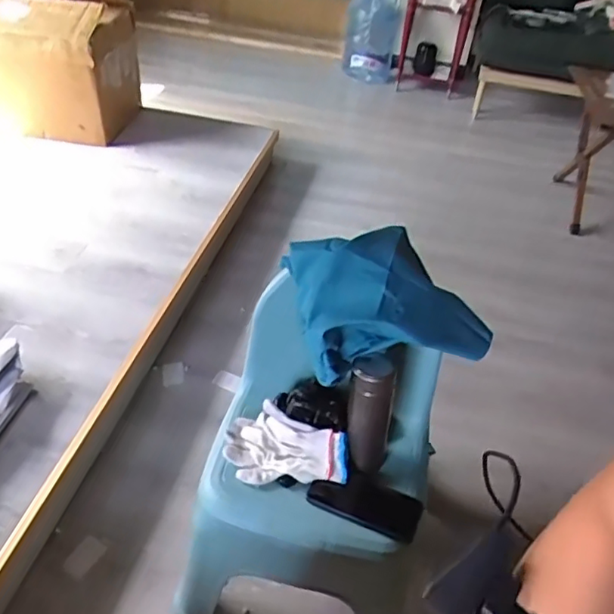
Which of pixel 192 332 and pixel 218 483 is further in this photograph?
pixel 192 332

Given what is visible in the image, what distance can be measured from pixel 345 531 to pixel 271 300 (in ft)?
1.157

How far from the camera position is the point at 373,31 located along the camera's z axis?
2.240 m

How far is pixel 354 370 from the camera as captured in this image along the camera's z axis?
794 mm

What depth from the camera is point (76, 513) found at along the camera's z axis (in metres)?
1.035

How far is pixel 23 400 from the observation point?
1074 millimetres

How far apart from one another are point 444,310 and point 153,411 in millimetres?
689

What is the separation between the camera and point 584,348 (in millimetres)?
1599

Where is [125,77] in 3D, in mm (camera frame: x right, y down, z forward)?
(-539, -684, 1739)

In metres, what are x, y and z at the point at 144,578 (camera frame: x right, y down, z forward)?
(-0.285, 0.477, 1.027)

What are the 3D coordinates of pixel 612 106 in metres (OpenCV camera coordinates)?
(1.082, -0.712, 2.070)

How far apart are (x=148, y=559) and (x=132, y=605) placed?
0.090 meters

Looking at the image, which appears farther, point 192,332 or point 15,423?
point 192,332

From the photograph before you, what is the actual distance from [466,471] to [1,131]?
1.580m

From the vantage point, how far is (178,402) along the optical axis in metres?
1.267

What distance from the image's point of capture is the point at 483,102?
270.6cm

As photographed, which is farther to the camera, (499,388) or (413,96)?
(413,96)

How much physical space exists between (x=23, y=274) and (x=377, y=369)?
0.965 m

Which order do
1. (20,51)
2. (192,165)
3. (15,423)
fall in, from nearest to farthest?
(15,423) → (20,51) → (192,165)

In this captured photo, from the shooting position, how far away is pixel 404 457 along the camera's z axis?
2.971 feet

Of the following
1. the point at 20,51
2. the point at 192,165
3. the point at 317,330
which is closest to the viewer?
the point at 317,330

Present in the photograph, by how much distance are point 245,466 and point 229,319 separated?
27.26 inches

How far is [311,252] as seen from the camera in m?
0.864
